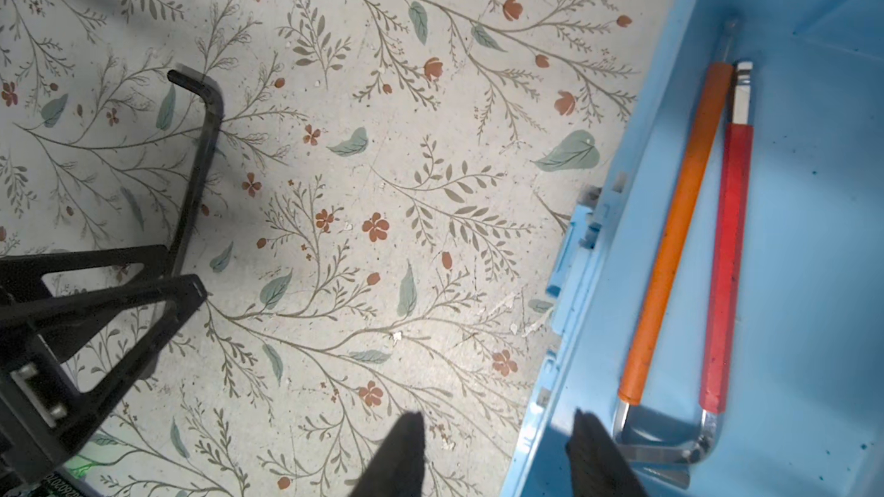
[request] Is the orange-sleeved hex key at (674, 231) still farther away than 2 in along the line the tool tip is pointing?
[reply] Yes
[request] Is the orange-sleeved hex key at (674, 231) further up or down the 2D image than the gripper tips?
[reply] Up
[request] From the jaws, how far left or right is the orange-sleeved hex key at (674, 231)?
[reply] Right by 3.3 in
